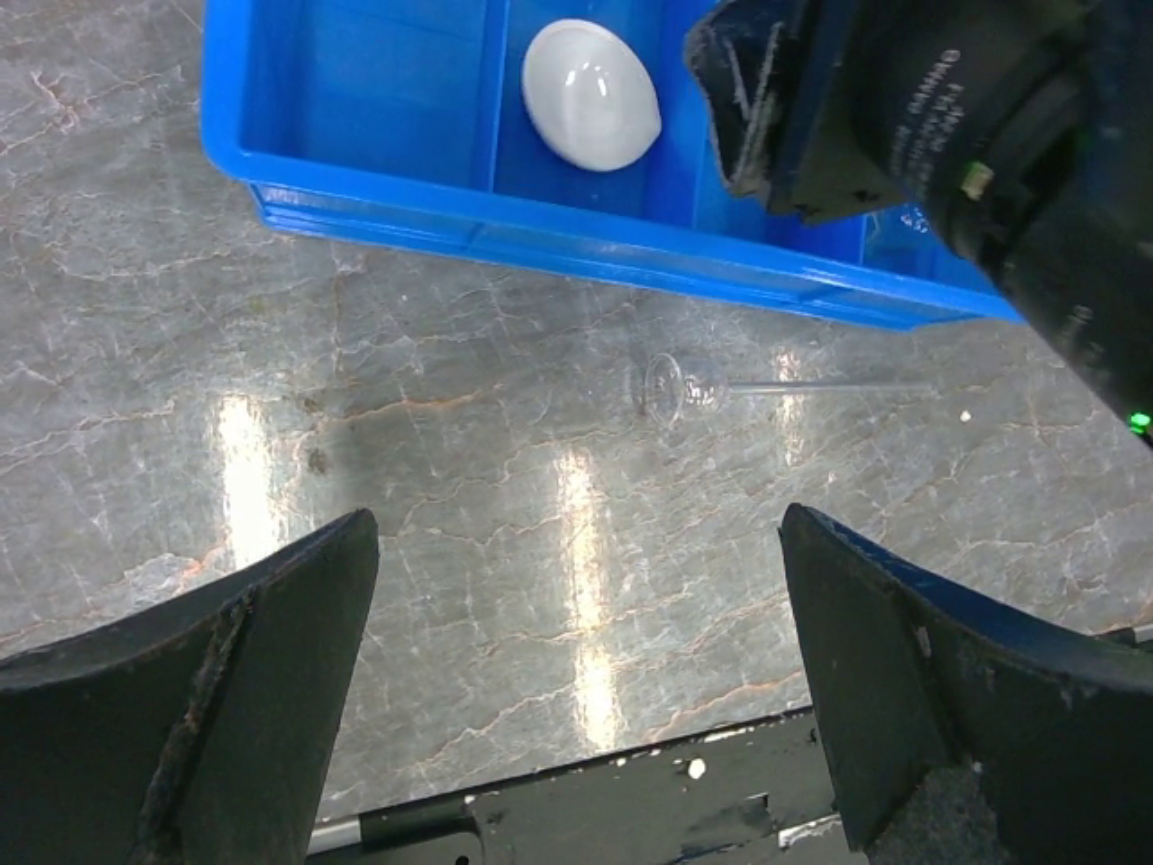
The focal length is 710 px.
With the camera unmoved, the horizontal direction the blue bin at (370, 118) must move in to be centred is right.
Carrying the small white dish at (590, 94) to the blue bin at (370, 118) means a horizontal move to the left in the frame.
